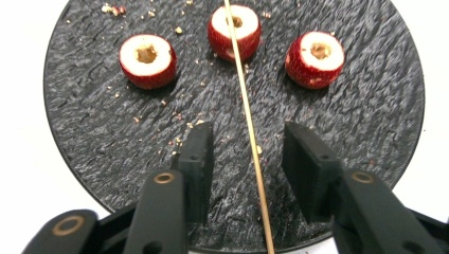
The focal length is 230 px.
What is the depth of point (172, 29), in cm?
14.5
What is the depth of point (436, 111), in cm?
14.7
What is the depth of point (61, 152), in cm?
10.6
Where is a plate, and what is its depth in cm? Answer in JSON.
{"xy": [121, 124], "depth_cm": 12.0}
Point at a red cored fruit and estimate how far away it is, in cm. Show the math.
Location: (316, 53)
Edges: (287, 53), (342, 67)
Apparent size = √((342 - 287)² + (67 - 53)²) = 57 px
True size ≈ 3.0 cm
Depth = focal length · true size / apparent size = 230 · 3.0 / 57 = 12.1 cm
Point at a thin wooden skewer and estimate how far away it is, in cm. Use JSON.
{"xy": [266, 218], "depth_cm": 10.3}
